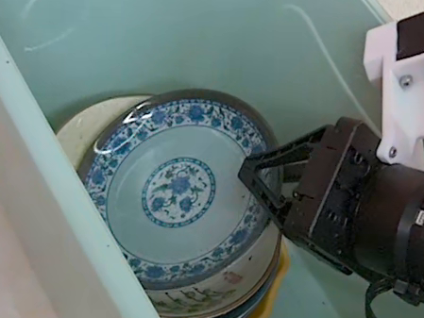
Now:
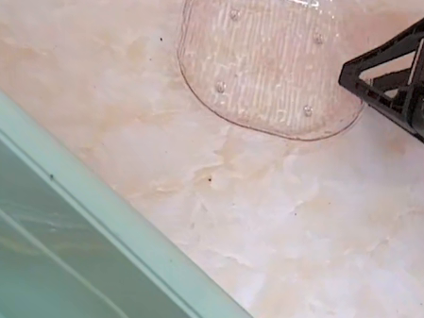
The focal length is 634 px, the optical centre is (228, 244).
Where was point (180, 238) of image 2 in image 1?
hidden
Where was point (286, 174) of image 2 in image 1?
out of view
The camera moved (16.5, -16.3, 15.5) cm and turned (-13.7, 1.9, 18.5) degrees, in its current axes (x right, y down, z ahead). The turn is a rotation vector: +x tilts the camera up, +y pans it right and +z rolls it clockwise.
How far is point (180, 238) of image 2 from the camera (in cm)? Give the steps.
Match in image 1: hidden, so can't triangulate
Estimated depth ≈ 41.2 cm
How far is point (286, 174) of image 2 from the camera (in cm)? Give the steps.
Match in image 1: out of view, so can't triangulate
Estimated depth ≈ 44.4 cm
